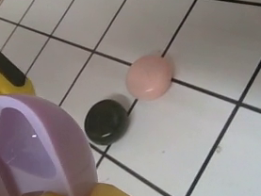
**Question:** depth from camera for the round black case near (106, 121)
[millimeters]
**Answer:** around 384 mm

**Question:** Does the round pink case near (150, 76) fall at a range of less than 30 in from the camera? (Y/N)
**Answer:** Y

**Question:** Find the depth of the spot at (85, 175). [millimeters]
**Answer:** around 84 mm

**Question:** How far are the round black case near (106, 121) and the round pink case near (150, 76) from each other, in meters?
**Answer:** around 0.063 m

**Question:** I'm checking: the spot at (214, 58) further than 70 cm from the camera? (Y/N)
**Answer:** N

